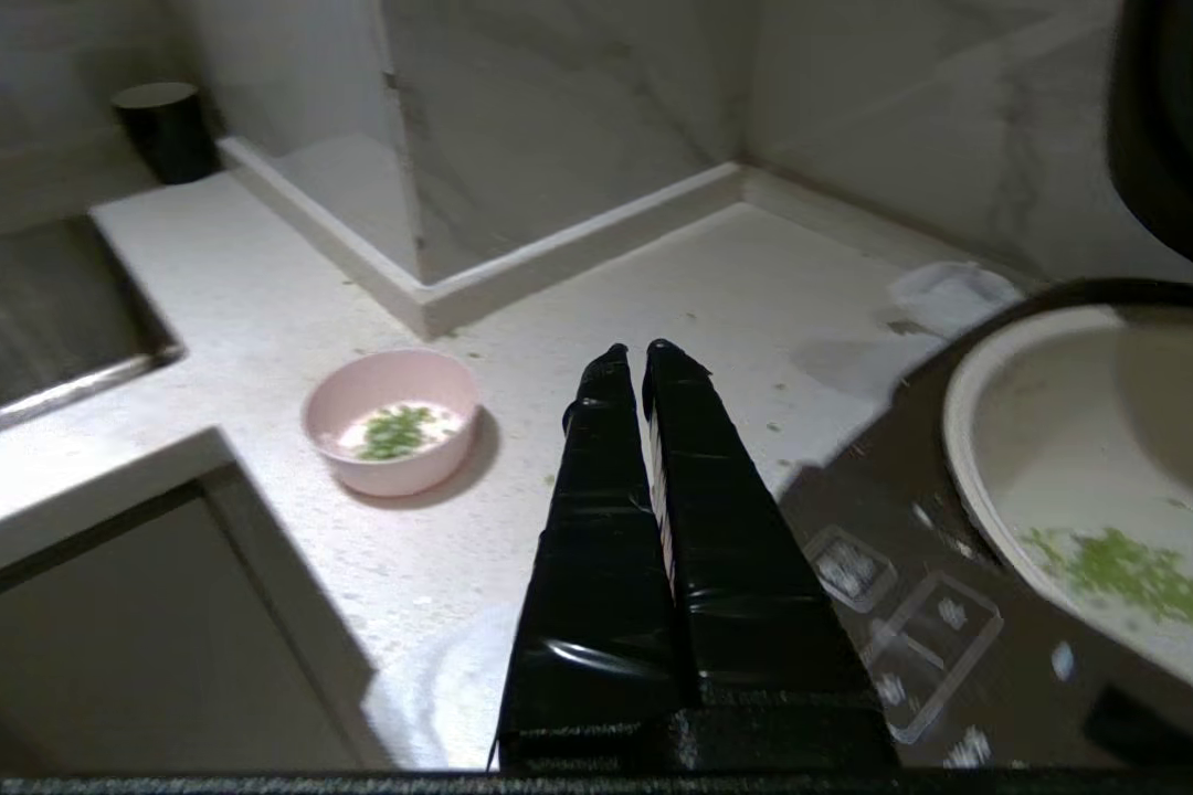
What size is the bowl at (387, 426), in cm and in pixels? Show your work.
Physical size ≈ 11.9 cm
Edges: (316, 450), (478, 396)
Apparent size = √((478 − 316)² + (450 − 396)²) = 171 px
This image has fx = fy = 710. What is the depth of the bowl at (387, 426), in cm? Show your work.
Distance from the camera = focal length × physical size / apparent size = 710 × 11.9 / 171 = 49.4 cm
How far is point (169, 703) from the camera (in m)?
0.675
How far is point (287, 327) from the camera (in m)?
0.628
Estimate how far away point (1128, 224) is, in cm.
54.1
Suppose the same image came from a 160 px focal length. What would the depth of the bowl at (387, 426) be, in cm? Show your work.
Distance from the camera = focal length × physical size / apparent size = 160 × 11.9 / 171 = 11.1 cm
